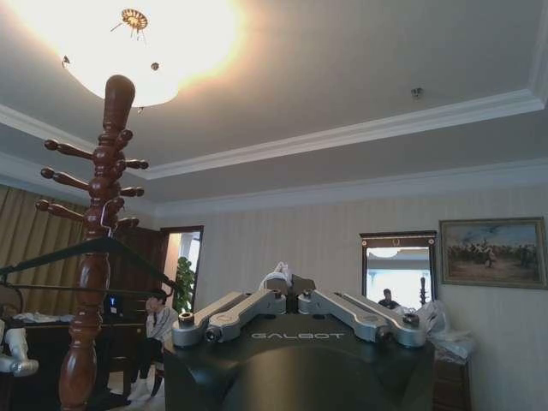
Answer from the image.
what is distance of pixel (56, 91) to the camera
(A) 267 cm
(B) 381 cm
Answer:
(A) 267 cm
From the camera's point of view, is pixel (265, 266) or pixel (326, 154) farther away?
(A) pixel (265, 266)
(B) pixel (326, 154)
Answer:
(A) pixel (265, 266)
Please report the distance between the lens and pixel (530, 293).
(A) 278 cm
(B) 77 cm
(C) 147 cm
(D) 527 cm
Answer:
(A) 278 cm
